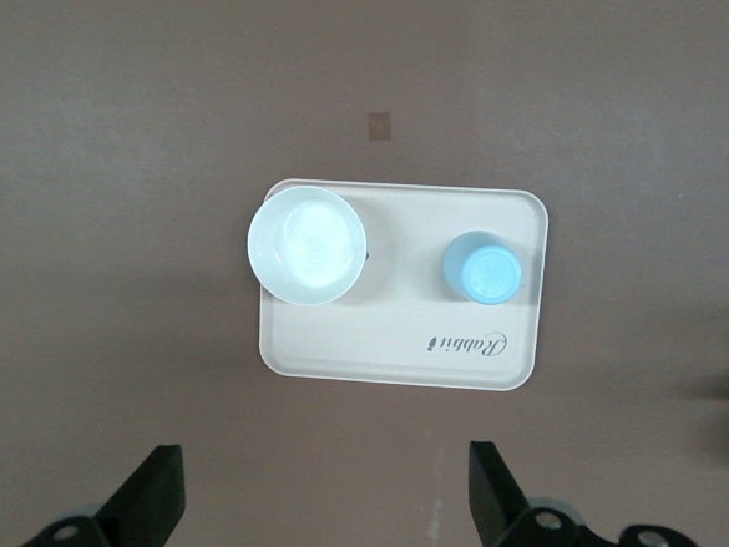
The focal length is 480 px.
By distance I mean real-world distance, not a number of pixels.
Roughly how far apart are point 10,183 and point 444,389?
554 millimetres

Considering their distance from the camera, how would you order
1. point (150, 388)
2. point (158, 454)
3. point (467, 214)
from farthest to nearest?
point (150, 388) > point (467, 214) > point (158, 454)

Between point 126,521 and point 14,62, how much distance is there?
2.007 ft

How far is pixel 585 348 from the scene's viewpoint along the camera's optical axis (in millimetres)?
540

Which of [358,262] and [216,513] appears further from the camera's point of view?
[216,513]

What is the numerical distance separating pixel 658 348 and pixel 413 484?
1.041 ft

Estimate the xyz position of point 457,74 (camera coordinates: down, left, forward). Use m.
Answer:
(-0.211, -0.099, 0.508)

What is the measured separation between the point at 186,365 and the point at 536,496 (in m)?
0.438

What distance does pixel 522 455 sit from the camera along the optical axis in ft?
1.833

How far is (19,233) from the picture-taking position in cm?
55.6

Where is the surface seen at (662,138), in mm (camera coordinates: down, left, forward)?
(-142, -313, 506)

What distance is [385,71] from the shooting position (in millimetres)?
511

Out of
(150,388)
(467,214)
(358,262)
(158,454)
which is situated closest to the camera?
(158,454)

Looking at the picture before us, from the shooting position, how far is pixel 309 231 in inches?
20.27

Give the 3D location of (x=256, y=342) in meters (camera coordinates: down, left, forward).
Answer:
(0.079, 0.126, 0.558)

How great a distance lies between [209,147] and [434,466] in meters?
0.446

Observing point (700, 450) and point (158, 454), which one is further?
point (700, 450)

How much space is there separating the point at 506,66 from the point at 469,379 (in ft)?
1.119

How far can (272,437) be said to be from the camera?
1.876 feet

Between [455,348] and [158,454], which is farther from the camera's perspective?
[455,348]

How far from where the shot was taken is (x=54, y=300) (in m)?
0.564

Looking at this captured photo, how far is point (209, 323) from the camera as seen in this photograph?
0.558 m

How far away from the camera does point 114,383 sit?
574 mm
